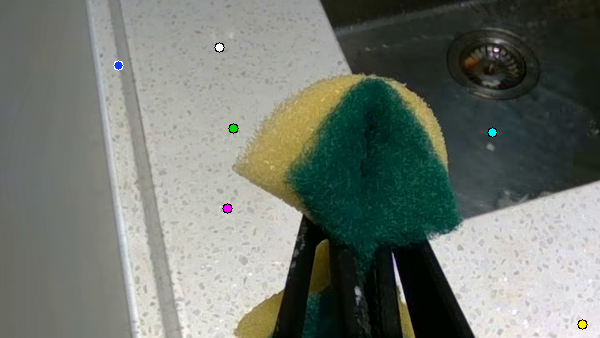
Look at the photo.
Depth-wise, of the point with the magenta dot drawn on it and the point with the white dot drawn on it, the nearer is the point with the magenta dot drawn on it.
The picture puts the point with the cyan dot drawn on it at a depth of 0.652 meters.
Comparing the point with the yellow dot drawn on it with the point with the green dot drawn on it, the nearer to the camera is the point with the yellow dot drawn on it.
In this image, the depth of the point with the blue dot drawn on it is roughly 0.409 meters.
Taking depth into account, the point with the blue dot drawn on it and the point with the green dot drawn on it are 0.103 meters apart.
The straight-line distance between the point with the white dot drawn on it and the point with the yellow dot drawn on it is 0.315 meters.
